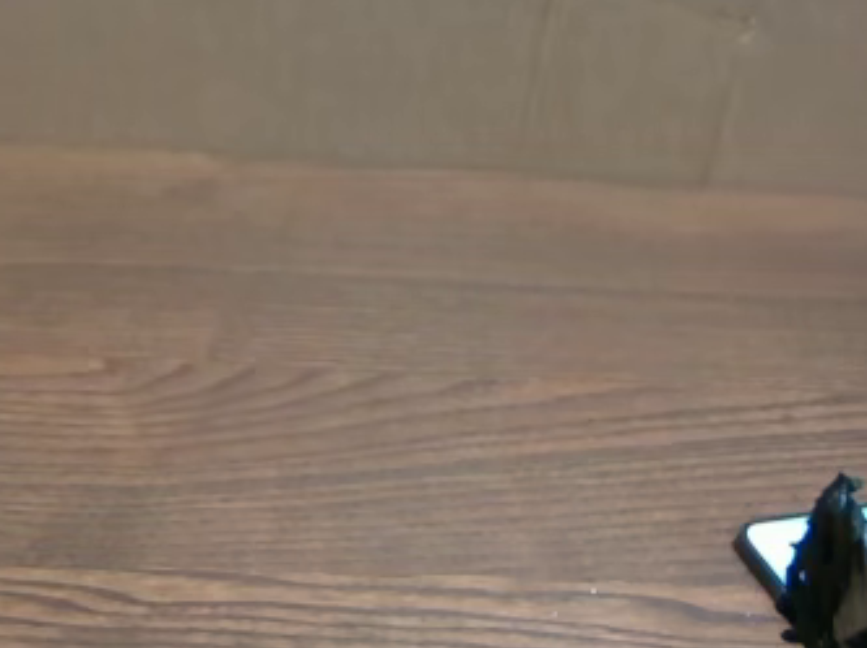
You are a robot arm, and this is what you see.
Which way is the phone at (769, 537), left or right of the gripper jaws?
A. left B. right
B
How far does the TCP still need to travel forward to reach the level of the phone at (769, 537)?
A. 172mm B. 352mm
A
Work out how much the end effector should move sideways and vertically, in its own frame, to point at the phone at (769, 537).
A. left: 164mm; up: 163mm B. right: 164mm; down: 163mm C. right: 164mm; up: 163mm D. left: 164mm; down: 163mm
B
